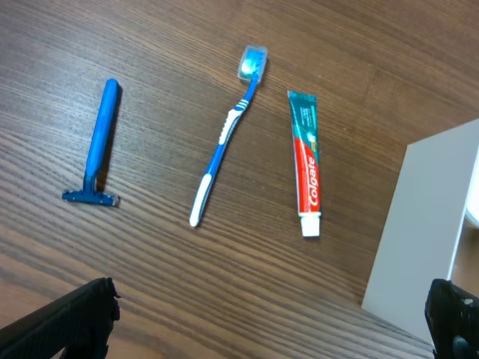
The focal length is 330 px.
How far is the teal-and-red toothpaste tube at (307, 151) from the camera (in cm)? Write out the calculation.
Physical size ≈ 14.4 cm
Edges: (302, 94), (315, 238)
Size in pixels = √((315 − 302)² + (238 − 94)²) = 145 px
Distance = focal length × physical size / size in pixels = 330 × 14.4 / 145 = 32.8 cm
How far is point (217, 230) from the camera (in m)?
0.30
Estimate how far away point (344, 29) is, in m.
0.36
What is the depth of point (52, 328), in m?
0.07
